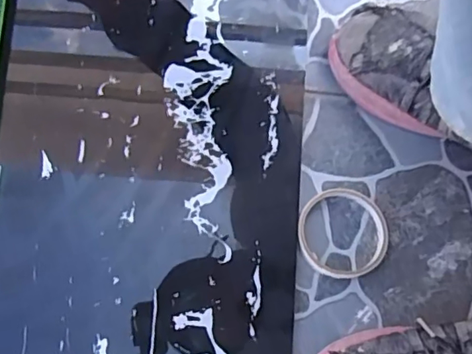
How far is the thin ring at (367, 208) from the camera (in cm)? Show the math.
Opposite edges: (343, 187), (343, 279)
Actual span ≈ 8.8 cm
Span in pixels = 279 - 187 = 92 px
Focal length ≈ 530 px
Distance from the camera = focal length * actual span / span in pixels = 530 * 8.8 / 92 = 50.7 cm
